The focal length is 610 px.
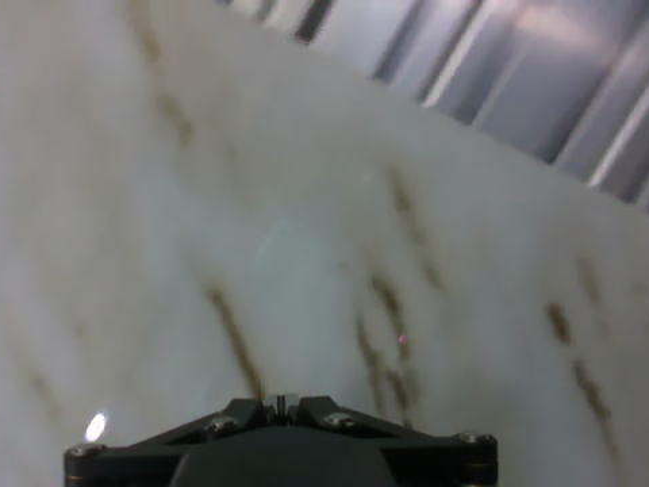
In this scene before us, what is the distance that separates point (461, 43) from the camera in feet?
0.877

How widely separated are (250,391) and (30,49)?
0.620 ft

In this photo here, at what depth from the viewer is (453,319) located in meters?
0.283

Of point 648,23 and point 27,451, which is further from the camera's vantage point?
point 27,451

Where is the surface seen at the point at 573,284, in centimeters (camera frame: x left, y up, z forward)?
(-11.0, -1.8, 27.9)

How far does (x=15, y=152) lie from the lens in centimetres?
28.0

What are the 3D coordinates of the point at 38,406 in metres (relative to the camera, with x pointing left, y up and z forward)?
(0.141, -0.080, 0.297)

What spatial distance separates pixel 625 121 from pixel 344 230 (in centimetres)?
12.9

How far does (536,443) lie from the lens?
11.40 inches

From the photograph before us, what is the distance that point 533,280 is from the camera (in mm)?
279

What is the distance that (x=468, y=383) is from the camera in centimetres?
28.7

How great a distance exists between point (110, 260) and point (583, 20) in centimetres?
23.5

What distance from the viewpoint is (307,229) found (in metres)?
0.280

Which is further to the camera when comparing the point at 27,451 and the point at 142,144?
the point at 27,451

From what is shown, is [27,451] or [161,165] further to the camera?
[27,451]

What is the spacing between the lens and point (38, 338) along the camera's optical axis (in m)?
0.292

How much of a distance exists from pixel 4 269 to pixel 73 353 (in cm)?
5.2

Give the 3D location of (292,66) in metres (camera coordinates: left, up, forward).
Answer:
(0.014, 0.078, 0.270)

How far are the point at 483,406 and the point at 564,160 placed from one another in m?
0.117

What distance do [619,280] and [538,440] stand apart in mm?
81

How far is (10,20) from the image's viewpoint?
27.2 cm
